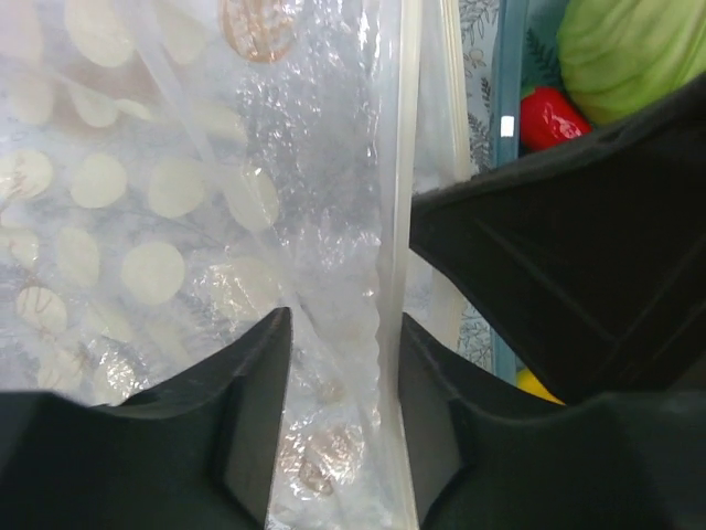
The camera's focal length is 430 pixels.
the spot at 185,105 vs the spot at 216,480 closest: The spot at 216,480
lens-to-spot at 223,485 distance: 6.6 centimetres
the spot at 127,156 depth: 23.5 centimetres
